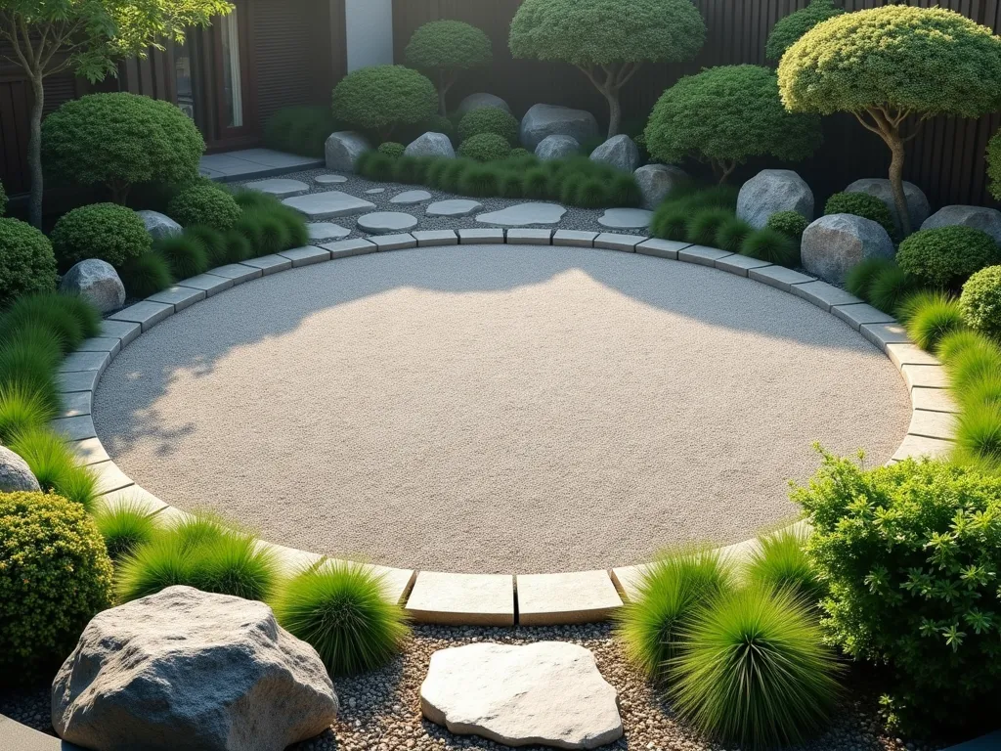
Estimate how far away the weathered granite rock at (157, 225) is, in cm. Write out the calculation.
Opposite edges: (137, 212), (177, 236)
Real span ≈ 38.3 cm
Span in the image = √((177 − 137)² + (236 − 212)²) = 47 px
Focal length ≈ 1090 px
Depth = focal length × real span / span in the image = 1090 × 38.3 / 47 = 888.2 cm
